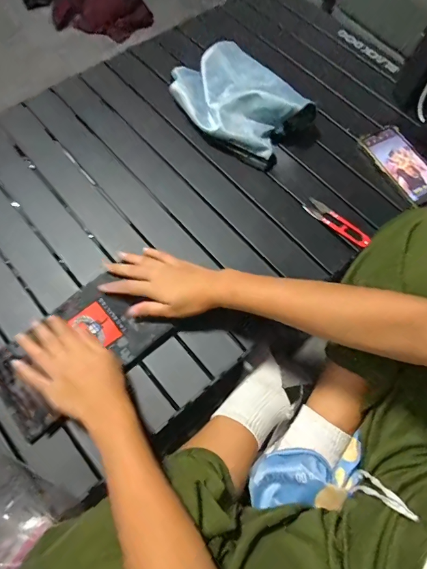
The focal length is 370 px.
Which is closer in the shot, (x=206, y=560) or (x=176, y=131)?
(x=206, y=560)

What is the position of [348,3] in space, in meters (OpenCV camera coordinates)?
(0.385, -0.801, 1.045)

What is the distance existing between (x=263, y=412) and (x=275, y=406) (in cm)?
2.1

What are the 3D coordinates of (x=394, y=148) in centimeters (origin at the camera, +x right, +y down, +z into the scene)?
(31.3, -23.6, 63.4)

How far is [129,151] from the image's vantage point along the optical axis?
2.053 ft

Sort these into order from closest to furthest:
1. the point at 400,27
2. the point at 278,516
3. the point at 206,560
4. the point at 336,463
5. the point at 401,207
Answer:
1. the point at 206,560
2. the point at 278,516
3. the point at 336,463
4. the point at 401,207
5. the point at 400,27

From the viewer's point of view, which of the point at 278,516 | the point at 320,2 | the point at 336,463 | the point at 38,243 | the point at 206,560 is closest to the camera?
the point at 206,560

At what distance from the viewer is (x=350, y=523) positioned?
1.318ft

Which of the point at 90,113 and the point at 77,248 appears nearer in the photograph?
the point at 77,248

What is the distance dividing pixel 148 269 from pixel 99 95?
0.393 m

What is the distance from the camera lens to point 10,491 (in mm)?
406

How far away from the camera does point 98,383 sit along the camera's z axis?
408mm

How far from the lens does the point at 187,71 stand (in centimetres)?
66.4

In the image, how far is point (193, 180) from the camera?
0.607 metres

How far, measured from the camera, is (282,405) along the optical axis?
0.508 meters

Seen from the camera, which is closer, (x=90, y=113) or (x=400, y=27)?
(x=90, y=113)

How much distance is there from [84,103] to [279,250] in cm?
44.5

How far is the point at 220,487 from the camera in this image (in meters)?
0.385

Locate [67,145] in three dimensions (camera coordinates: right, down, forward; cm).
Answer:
(-24.9, -23.7, 62.3)

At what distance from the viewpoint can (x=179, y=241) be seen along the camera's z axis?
55.7 centimetres

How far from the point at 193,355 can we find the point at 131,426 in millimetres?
141

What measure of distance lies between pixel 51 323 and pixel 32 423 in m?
0.119

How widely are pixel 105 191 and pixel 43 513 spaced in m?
0.444
